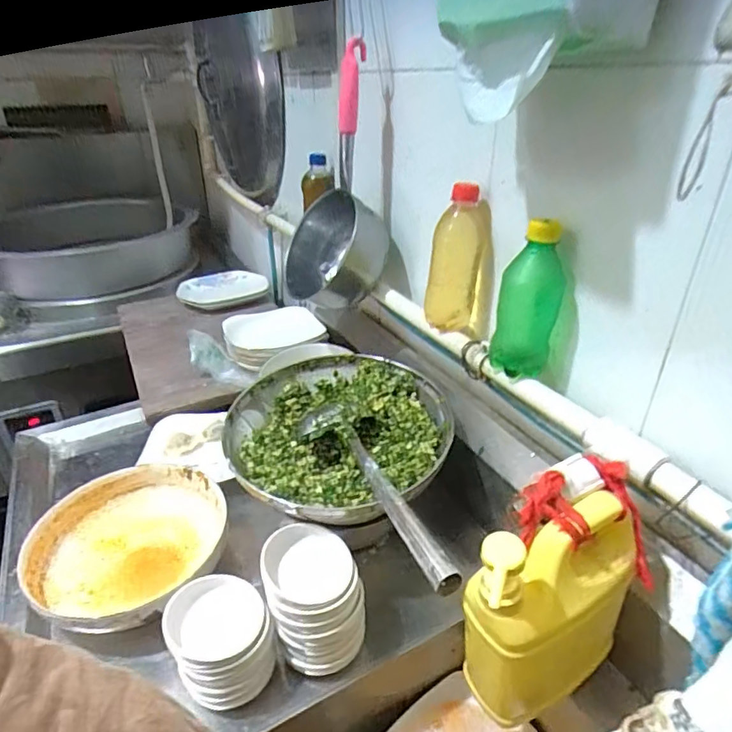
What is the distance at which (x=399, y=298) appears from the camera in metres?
0.748

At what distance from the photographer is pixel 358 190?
31.72 inches

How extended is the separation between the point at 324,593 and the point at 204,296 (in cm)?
96.4

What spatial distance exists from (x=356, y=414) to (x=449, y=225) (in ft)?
0.840

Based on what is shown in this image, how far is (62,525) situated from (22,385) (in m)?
0.725

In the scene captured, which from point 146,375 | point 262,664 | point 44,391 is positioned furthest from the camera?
point 44,391

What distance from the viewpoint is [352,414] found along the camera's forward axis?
0.632 meters

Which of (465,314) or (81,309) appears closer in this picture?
(465,314)

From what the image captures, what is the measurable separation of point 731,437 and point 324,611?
37.2cm

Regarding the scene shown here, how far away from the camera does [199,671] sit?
441mm

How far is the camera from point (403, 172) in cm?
78.5

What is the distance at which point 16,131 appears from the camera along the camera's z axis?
5.238ft

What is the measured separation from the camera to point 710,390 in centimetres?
40.8

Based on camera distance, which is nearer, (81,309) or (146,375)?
(146,375)

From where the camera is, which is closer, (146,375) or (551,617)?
(551,617)

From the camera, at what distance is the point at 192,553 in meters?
0.635

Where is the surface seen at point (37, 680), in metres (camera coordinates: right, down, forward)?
(-0.177, 0.169, 0.271)

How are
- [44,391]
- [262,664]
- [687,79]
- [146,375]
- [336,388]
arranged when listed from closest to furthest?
1. [687,79]
2. [262,664]
3. [336,388]
4. [146,375]
5. [44,391]

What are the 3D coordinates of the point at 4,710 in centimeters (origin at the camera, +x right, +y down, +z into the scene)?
(-18.3, 17.5, 25.5)

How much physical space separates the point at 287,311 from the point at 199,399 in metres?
0.286

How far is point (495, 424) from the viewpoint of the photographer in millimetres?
630

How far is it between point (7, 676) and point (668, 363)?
508 millimetres

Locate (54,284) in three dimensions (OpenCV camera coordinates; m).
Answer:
(-0.823, -0.215, 1.329)
